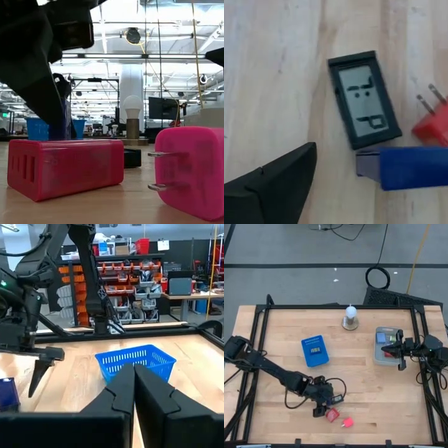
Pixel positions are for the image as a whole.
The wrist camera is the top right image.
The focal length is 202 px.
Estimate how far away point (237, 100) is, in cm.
13.5
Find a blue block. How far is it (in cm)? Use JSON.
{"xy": [417, 167], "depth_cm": 8.0}
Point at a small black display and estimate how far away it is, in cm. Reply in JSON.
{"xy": [363, 117], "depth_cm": 13.4}
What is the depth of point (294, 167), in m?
0.081
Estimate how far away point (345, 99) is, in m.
0.134
